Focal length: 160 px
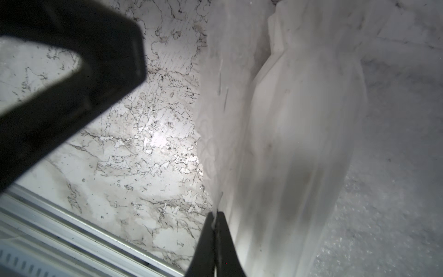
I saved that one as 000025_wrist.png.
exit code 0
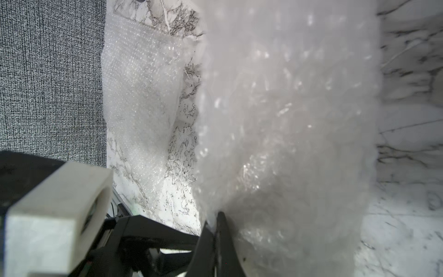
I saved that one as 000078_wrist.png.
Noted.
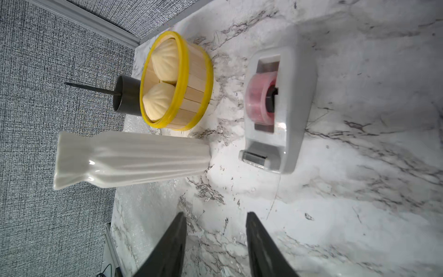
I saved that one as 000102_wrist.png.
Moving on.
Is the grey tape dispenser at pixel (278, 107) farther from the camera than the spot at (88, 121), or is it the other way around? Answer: The spot at (88, 121)
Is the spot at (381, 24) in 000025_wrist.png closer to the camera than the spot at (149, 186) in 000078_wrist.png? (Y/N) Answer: Y
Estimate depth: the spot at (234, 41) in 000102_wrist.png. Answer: Around 0.246 meters
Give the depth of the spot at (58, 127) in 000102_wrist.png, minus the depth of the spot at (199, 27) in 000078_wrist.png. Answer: 0.320 meters
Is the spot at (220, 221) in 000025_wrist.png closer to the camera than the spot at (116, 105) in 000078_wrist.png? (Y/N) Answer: Y
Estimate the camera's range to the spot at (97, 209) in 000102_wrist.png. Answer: Around 0.654 meters
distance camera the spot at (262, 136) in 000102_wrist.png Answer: Around 0.163 meters
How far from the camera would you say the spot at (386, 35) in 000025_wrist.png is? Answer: Around 0.153 meters
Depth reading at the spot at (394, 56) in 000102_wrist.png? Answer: Around 0.124 meters
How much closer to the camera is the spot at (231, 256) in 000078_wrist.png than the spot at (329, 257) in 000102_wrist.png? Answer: 0.081 meters
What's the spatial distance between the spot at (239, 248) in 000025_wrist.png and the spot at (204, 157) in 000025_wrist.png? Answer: Around 0.104 meters
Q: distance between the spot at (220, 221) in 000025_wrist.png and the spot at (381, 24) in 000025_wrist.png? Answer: Around 0.225 meters
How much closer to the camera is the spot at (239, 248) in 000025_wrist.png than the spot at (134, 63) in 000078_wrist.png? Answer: 0.194 meters
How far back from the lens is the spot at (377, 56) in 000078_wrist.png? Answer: Around 0.105 meters
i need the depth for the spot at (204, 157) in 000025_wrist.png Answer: Around 0.177 meters
